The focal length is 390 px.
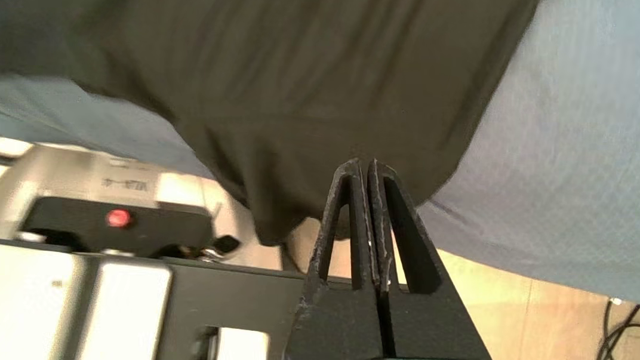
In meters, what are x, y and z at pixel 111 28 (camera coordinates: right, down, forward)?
(-0.126, -0.092, 0.237)

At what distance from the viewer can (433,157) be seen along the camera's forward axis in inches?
10.22

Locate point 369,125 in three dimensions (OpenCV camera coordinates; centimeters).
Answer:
(3.3, -3.6, 24.9)

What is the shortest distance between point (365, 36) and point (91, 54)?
0.548 feet

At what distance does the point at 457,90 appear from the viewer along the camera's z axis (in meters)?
0.235

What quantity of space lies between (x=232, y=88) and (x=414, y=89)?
0.380ft

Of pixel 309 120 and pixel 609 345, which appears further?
pixel 609 345

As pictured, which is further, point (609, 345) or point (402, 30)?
point (609, 345)

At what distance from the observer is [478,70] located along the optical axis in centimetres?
22.8

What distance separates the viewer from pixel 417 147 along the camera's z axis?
0.839ft

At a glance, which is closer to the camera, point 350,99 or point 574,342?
point 350,99

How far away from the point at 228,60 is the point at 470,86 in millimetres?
151

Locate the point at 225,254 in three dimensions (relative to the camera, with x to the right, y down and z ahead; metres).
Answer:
(-0.141, 0.112, 0.581)

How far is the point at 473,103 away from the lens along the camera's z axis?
0.237 metres

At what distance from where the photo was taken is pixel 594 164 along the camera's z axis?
0.244 m

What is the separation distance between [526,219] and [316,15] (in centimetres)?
21.5

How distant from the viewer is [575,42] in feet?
0.721

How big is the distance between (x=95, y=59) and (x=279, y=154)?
12.8cm

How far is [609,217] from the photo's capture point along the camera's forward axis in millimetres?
265

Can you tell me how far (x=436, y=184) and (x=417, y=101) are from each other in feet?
0.223

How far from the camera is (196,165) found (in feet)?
1.220
